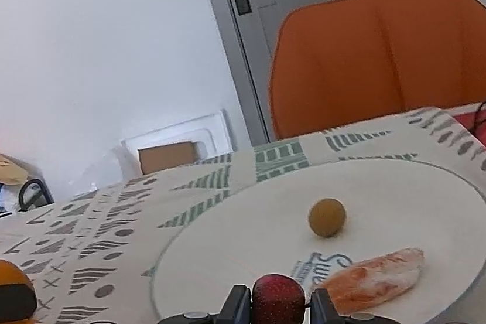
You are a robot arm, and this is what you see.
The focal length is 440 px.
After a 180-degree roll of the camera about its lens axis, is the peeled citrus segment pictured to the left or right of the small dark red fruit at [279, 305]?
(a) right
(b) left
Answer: b
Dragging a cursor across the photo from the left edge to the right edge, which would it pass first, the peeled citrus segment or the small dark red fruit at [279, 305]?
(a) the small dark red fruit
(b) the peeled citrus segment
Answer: a
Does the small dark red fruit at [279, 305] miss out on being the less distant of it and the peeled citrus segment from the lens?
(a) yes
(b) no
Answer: b
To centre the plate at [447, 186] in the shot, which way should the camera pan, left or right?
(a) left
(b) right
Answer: b
